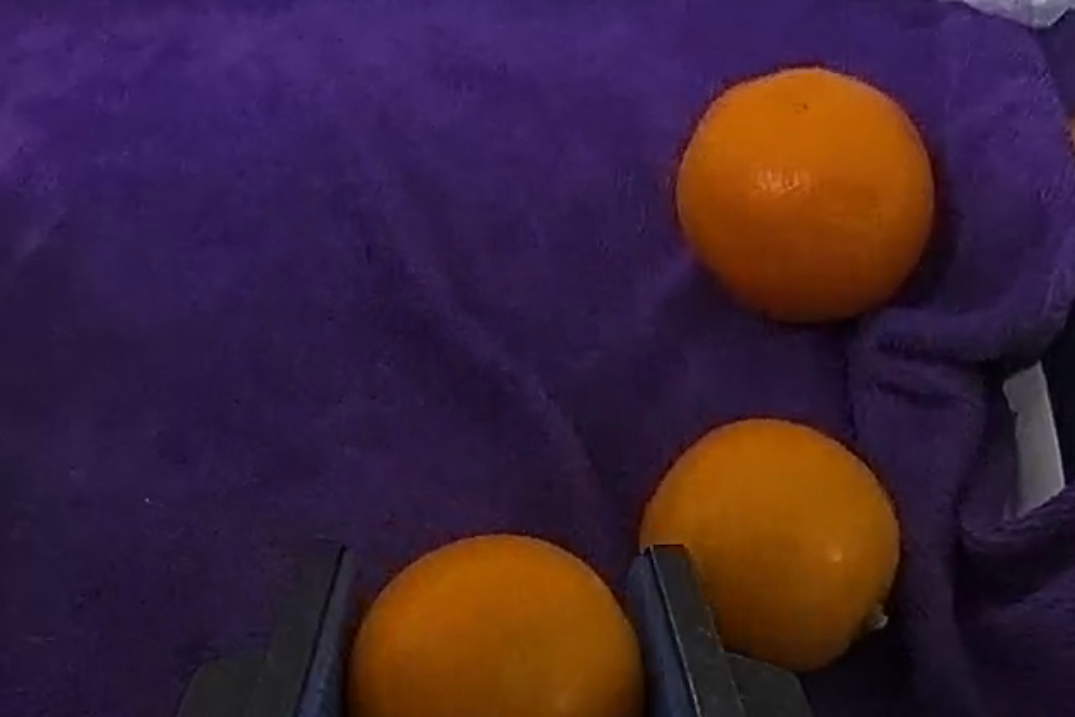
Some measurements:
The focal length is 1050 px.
Input: Width across the orange at (801, 188), please. (Unit: millimeters) Use a full sentence.
Output: For the orange at (801, 188), the width is 41 mm.
